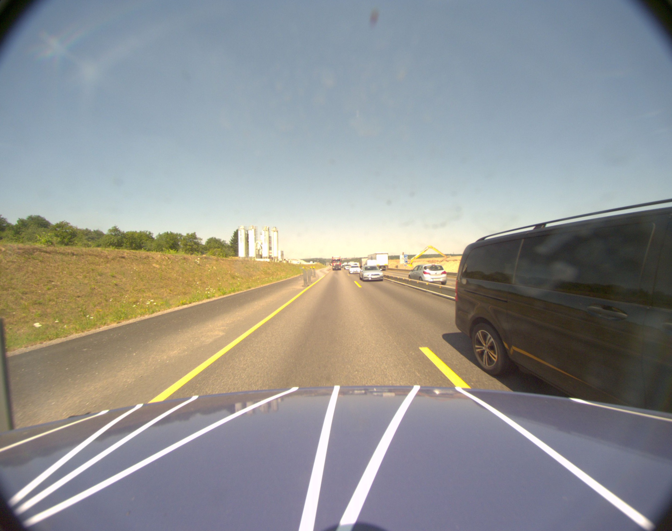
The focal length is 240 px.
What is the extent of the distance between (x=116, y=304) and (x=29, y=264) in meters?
3.47

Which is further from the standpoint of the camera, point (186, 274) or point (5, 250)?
point (186, 274)

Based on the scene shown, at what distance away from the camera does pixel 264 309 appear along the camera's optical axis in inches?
372

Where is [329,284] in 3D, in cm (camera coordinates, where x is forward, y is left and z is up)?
(1994, 67, -141)

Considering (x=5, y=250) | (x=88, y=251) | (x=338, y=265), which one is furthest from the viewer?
(x=338, y=265)

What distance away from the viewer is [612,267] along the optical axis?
2.68 meters

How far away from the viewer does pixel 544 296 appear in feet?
9.21

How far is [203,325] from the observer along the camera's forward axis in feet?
23.5

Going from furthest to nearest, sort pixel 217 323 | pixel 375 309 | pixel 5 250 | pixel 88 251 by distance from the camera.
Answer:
pixel 88 251
pixel 5 250
pixel 375 309
pixel 217 323

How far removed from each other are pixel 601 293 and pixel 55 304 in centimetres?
1468

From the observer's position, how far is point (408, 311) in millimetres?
8211

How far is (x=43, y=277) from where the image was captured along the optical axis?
32.0 ft

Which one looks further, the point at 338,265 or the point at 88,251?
the point at 338,265

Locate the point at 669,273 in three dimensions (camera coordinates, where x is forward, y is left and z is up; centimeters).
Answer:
(202, -285, -5)

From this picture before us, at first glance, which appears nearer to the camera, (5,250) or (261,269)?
(5,250)

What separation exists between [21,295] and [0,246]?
3.55m

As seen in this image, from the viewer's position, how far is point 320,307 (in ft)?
30.7

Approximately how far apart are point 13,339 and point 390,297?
41.6 feet

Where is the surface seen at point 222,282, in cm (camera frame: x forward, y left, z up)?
(2134, 1040, -130)

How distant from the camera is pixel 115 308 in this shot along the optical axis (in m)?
10.4

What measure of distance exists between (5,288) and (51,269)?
2.37 m

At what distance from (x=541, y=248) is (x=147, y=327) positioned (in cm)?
948

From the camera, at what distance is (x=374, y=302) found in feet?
33.6
